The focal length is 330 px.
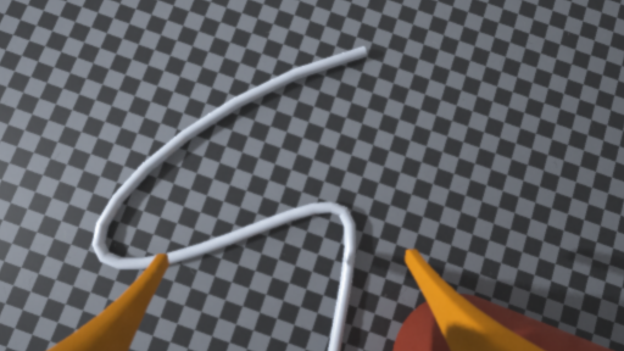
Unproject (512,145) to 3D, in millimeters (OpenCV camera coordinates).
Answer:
(111, -16, 194)

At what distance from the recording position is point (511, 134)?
19.5cm

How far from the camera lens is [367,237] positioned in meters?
0.179

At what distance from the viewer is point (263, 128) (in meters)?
0.181

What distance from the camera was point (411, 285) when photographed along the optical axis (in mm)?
178

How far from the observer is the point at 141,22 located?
0.181 meters

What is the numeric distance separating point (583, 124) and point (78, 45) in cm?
28.7

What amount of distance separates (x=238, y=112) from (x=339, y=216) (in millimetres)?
79

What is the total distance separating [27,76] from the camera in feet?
0.560

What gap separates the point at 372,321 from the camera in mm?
174

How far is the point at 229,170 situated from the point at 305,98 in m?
0.058

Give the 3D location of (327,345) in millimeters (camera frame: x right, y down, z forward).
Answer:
(7, 87, 170)

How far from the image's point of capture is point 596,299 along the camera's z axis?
18.8 centimetres

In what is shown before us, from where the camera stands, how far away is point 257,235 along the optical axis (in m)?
0.173

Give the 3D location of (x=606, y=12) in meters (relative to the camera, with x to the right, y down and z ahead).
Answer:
(0.173, -0.096, 0.211)

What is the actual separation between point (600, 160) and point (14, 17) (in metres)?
0.337
